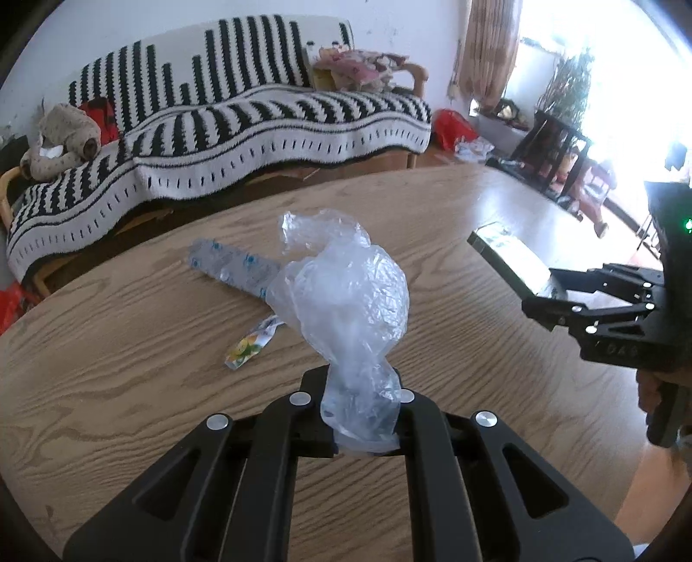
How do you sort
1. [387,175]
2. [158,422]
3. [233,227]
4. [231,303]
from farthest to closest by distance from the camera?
[387,175] > [233,227] > [231,303] > [158,422]

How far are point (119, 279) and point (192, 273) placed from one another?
0.345 feet

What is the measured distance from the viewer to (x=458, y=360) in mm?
185

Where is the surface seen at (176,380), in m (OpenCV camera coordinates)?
(-0.126, 0.074, 0.157)

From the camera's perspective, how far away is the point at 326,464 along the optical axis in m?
0.13

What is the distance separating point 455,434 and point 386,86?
1.24 metres

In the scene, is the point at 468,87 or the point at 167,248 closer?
the point at 167,248

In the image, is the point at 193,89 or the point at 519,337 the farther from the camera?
the point at 193,89

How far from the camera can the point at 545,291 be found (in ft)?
0.57

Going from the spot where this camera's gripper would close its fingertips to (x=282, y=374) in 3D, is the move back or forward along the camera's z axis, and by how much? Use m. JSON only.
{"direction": "forward", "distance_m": 0.042}

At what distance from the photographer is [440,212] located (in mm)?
328

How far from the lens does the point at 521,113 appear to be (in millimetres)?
1804

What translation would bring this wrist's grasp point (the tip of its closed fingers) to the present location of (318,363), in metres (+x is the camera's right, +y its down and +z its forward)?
(-0.020, 0.024, 0.050)

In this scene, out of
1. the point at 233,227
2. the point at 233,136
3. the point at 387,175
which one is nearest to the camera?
the point at 233,227

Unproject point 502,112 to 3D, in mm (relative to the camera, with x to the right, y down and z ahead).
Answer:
(1535, -1660, 1908)

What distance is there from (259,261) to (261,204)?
0.15 metres

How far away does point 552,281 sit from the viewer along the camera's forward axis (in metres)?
0.18

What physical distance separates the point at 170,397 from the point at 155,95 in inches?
47.71

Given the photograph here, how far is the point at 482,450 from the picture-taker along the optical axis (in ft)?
0.17

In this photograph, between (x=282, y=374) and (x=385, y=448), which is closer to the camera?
(x=385, y=448)

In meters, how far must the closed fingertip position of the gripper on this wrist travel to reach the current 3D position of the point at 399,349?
0.07

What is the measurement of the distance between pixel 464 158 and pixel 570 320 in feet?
7.10

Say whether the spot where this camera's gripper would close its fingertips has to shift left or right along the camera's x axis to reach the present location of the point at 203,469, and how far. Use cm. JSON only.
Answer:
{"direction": "left", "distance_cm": 3.4}

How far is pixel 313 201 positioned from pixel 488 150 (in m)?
2.36

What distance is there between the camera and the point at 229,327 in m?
0.19

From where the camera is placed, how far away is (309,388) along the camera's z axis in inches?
3.41

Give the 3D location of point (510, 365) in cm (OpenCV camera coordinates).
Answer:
(13.6, 7.0, 18.2)
